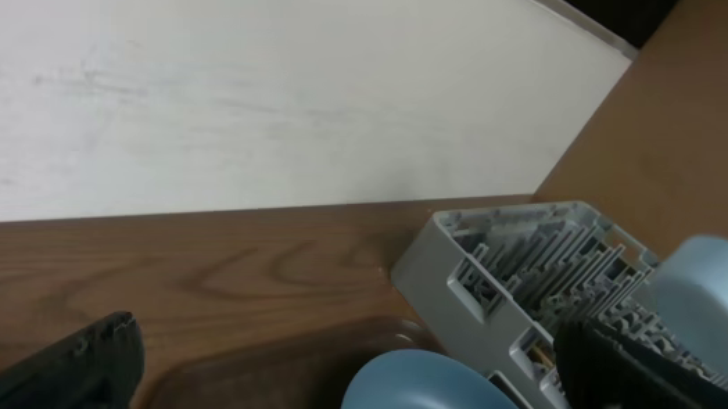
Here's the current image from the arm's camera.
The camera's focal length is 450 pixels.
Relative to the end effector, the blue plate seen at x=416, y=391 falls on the right.
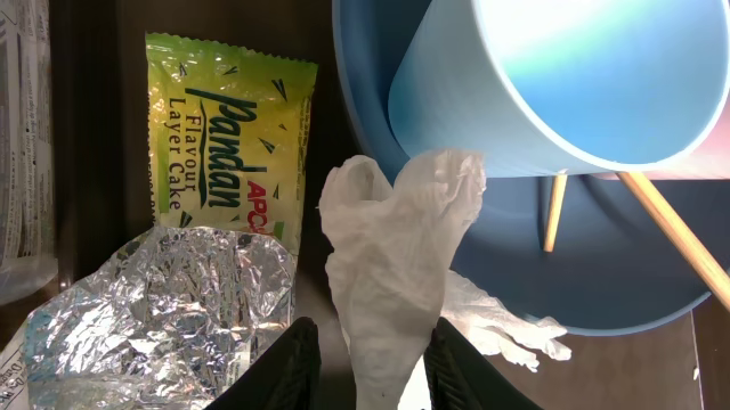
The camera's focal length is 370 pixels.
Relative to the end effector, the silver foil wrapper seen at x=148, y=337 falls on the left.
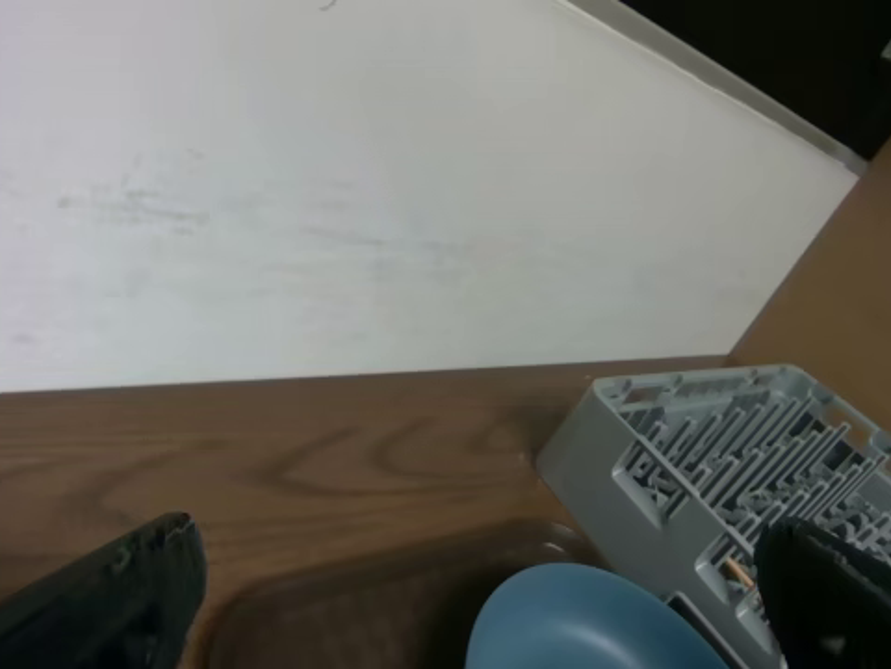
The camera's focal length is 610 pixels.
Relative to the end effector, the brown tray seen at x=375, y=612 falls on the left.
